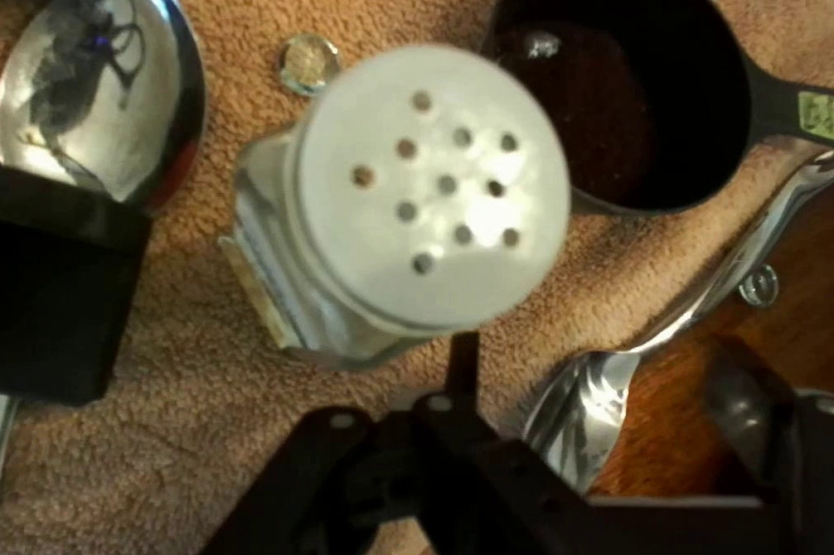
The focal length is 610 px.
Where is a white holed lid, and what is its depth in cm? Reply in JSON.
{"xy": [434, 186], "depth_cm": 8.4}
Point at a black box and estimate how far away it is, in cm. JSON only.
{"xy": [36, 282], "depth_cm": 13.2}
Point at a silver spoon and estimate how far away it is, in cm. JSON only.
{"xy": [588, 406], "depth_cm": 20.3}
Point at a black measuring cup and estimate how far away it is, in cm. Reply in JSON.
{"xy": [621, 99], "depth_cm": 21.9}
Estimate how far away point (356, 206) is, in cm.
8.0
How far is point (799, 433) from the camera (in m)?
0.112
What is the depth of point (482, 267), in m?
0.086
